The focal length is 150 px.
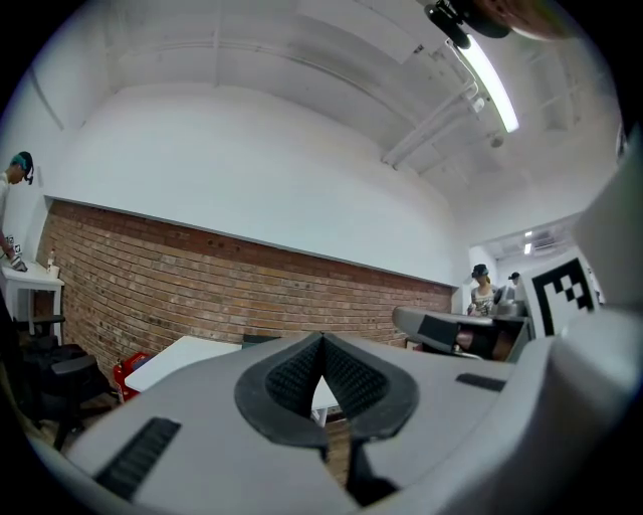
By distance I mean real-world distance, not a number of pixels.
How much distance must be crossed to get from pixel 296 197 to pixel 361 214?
592 mm

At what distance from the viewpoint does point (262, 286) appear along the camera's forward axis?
3.298ft

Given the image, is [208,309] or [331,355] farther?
[208,309]

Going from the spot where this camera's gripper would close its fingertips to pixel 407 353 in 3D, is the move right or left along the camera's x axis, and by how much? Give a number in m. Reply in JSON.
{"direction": "right", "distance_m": 0.038}

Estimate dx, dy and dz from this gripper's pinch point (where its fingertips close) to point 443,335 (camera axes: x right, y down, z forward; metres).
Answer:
(0.086, 0.007, -0.019)

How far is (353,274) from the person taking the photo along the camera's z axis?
4.350 ft

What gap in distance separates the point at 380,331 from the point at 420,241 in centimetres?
115.1

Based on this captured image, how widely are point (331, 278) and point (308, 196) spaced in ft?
2.21

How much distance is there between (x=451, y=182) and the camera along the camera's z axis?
2.15 metres

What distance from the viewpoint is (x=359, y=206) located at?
52.08 inches

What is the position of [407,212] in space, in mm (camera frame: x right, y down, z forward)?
(1037, -544, 1654)

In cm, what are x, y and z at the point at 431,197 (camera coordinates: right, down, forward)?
(182.4, -99.8, 210.2)

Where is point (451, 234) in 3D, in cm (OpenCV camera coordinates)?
(229.6, -40.4, 218.6)

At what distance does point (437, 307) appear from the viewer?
6.021ft

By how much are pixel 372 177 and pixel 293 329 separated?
1.66 meters

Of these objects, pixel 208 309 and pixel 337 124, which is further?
pixel 337 124

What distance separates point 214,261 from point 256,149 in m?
0.93

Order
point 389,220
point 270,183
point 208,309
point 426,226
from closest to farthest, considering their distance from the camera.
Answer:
point 208,309, point 270,183, point 389,220, point 426,226

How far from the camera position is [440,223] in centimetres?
204.3

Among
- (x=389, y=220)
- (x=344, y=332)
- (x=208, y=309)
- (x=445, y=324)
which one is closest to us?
(x=445, y=324)

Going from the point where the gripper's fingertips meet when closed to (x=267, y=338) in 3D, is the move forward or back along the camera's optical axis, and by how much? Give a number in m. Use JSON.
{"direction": "forward", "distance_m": 0.797}

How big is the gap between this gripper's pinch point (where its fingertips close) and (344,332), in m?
1.23

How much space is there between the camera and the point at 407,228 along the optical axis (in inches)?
62.17

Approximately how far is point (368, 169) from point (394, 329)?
1758 mm

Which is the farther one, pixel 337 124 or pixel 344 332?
pixel 337 124

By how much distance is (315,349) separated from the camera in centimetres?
9.4

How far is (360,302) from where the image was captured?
1.30m
